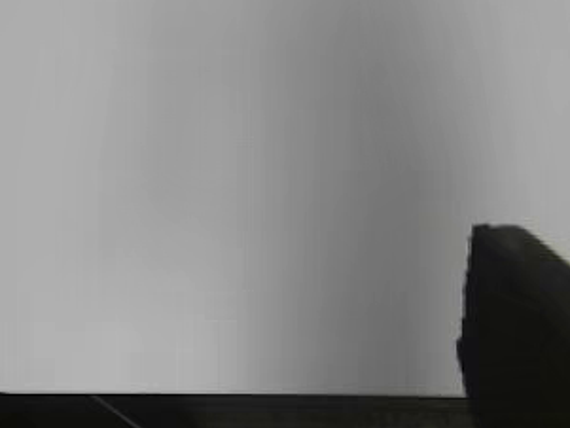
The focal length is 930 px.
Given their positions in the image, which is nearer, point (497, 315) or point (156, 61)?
point (497, 315)

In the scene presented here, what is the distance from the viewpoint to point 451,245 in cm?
34.0

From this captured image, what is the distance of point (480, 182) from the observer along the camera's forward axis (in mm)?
340

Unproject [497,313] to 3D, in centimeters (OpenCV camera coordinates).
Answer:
(2.4, 1.1, 11.1)

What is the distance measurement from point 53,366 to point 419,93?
162mm

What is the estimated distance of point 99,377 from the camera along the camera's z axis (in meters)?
0.335

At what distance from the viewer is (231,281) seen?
13.22 inches

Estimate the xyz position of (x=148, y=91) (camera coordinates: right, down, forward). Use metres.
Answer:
(-0.049, -0.044, 0.330)

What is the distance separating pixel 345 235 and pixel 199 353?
0.066m

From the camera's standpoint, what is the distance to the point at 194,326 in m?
0.336

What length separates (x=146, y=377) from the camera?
1.101 feet

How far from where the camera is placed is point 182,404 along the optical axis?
89.4 centimetres

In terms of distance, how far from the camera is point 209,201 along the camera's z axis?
1.095ft

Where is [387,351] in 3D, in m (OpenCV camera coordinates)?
(0.036, 0.048, 0.341)

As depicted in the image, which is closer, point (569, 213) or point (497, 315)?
point (497, 315)

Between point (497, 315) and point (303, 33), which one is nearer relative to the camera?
point (497, 315)

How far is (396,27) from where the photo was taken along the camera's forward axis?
335 millimetres

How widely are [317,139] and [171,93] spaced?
0.055m

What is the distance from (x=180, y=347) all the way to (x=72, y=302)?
4.2cm

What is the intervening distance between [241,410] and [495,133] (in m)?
0.620

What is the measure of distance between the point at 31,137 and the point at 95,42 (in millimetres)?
41
